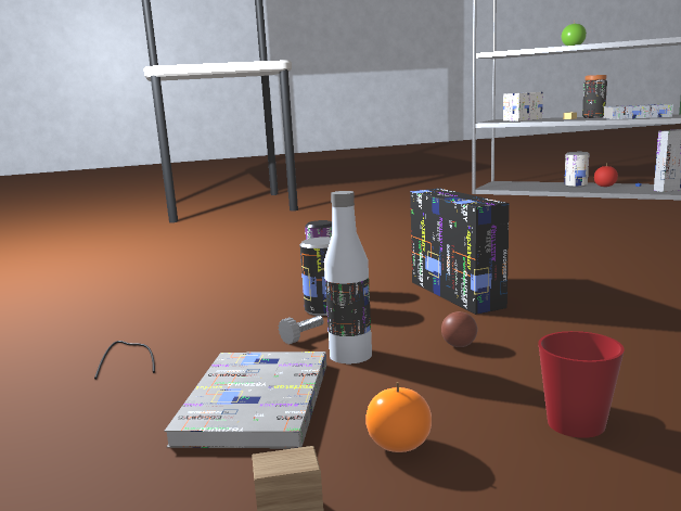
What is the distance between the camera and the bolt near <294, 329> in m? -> approximately 0.950 meters
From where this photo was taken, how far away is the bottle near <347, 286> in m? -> approximately 0.857 meters
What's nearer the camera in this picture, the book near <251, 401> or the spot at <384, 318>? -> the book near <251, 401>
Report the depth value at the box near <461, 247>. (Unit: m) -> approximately 1.061 meters
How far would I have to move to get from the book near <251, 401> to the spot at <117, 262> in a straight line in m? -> approximately 0.915 meters
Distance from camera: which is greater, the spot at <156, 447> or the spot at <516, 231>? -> the spot at <516, 231>
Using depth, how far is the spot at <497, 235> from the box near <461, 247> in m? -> approximately 0.062 meters
